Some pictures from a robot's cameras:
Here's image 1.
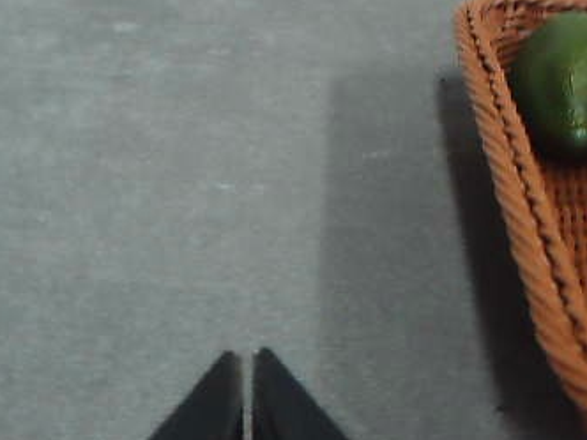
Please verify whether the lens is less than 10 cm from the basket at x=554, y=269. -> nope
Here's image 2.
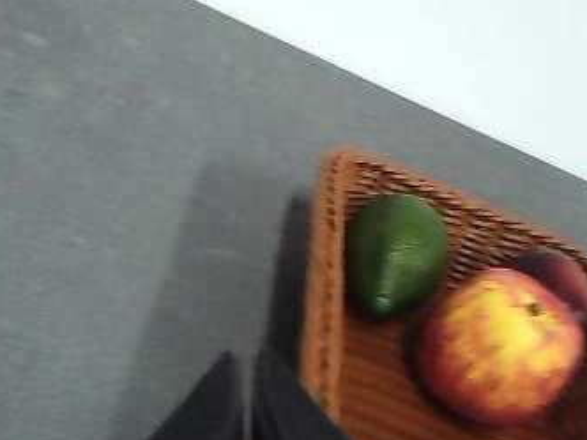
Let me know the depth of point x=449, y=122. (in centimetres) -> approximately 77.1 cm
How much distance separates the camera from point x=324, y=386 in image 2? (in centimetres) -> approximately 30.6 cm
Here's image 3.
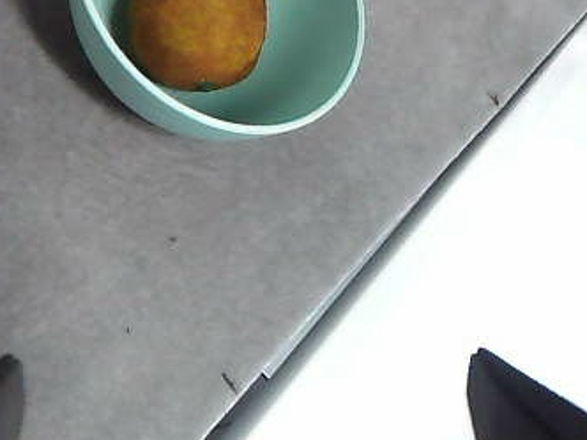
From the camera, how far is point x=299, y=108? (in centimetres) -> approximately 30.9 cm
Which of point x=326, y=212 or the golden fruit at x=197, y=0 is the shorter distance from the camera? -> the golden fruit at x=197, y=0
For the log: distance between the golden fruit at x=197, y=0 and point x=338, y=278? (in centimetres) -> approximately 13.5 cm
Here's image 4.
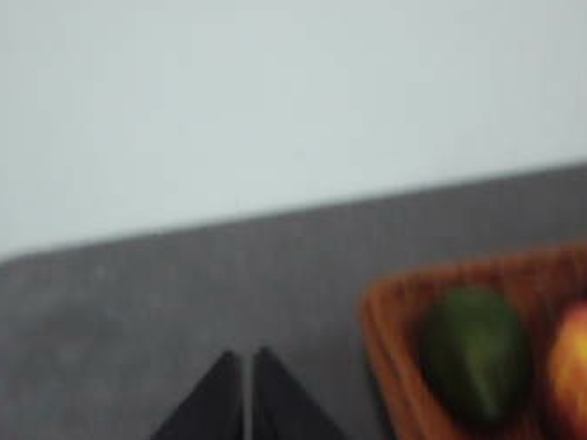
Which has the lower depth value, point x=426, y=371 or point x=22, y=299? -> point x=426, y=371
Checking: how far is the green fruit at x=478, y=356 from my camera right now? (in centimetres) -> approximately 40.1 cm
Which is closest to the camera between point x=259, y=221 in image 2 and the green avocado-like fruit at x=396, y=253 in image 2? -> the green avocado-like fruit at x=396, y=253 in image 2
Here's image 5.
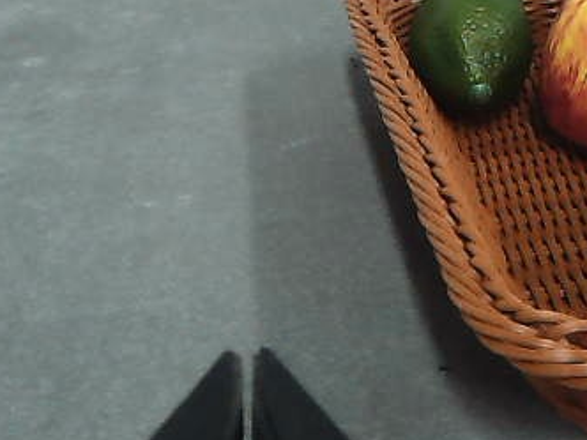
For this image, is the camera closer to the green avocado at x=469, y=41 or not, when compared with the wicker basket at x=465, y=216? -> nope
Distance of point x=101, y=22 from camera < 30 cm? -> nope
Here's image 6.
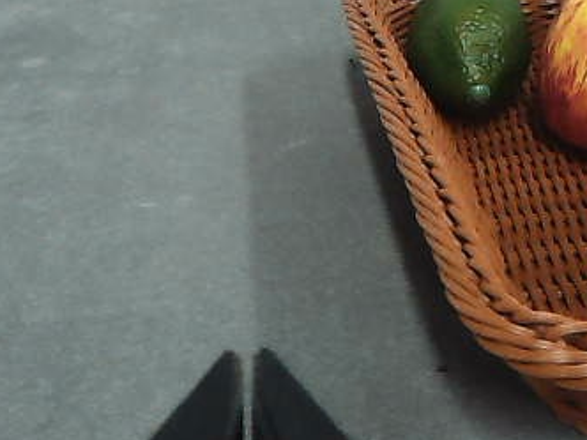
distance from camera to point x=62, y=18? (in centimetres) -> approximately 58.6 cm
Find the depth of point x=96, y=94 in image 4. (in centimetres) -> approximately 69.7 cm
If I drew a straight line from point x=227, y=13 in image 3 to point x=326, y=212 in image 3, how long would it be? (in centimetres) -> approximately 10.3 cm
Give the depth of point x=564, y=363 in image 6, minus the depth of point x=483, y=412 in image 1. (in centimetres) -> -7.2 cm
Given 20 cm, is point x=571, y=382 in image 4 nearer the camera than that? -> nope
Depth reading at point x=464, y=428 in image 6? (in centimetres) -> approximately 25.6 cm
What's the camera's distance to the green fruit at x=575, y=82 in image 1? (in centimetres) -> approximately 35.3 cm
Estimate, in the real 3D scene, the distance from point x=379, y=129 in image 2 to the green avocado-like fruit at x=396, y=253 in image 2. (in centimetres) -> approximately 28.6 cm
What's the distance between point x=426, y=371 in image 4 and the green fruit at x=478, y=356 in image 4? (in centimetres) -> approximately 3.2 cm
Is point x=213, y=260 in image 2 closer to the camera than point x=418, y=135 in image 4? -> yep
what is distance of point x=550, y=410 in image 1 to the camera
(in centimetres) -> approximately 27.3 cm
